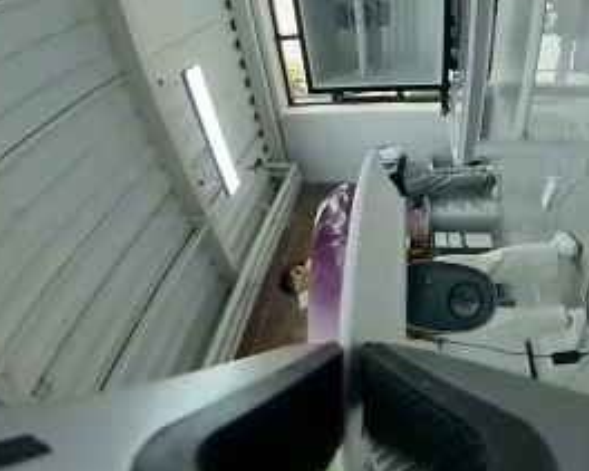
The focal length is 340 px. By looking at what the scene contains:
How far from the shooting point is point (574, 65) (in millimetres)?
1287

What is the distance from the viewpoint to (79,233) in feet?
6.950

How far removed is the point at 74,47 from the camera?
183.1cm

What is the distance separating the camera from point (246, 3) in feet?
10.914

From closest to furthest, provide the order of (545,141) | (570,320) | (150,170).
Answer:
(545,141) < (570,320) < (150,170)

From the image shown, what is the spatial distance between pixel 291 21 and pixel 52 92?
3021 mm

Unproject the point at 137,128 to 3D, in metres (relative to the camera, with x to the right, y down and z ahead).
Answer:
(-1.244, -0.795, 2.496)

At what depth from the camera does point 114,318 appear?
8.000ft

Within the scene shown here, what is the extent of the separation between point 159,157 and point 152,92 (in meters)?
0.593

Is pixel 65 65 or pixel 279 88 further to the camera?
pixel 279 88

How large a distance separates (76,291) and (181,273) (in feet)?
3.585

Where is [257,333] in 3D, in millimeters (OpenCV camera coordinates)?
(-403, 1045, 3636)

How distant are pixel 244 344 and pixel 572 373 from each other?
295.1 centimetres

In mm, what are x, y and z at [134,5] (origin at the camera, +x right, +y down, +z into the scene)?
(-1297, -1691, 2180)

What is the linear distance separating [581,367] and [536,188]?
1276mm

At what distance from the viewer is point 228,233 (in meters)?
3.855

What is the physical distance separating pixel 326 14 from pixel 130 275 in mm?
2354

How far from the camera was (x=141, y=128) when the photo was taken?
8.324 ft

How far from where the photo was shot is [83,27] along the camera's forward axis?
1.847m

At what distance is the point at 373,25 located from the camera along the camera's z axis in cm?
102.7

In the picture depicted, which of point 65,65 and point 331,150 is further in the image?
point 331,150

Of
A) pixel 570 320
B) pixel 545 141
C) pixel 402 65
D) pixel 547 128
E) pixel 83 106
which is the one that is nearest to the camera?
pixel 545 141

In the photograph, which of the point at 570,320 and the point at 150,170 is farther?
the point at 150,170
